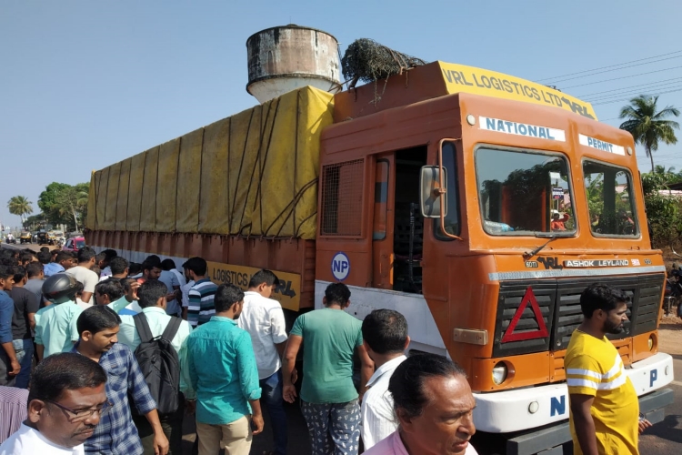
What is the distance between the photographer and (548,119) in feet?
13.4

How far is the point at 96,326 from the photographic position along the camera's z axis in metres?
2.61

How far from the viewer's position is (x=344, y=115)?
17.0ft

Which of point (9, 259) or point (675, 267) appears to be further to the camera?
point (675, 267)

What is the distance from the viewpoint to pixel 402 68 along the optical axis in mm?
4609

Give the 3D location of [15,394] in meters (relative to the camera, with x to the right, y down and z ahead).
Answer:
(-1.53, 0.78, 2.27)

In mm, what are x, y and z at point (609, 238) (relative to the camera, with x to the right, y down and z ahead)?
(2398, 101, 4320)

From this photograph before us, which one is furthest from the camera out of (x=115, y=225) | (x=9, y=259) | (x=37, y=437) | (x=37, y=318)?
(x=115, y=225)

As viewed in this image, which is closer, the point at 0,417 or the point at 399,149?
the point at 0,417

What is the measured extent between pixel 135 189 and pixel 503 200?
9475 millimetres

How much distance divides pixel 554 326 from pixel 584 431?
1.24 m

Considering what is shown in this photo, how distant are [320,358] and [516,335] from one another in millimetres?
1391

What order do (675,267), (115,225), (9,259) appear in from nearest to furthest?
(9,259) < (675,267) < (115,225)

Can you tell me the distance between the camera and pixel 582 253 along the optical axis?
12.4 feet

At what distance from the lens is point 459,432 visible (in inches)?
56.0

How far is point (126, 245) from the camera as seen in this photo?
11859 mm

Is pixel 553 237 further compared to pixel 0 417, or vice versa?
pixel 553 237

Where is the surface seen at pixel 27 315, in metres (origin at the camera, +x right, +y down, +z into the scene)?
(-3.40, 0.95, 5.26)

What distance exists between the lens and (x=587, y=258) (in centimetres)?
380

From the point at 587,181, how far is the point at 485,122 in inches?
49.9

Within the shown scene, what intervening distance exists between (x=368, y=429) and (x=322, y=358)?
1.40 metres

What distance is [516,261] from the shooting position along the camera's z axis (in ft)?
11.3

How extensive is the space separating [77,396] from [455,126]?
303cm
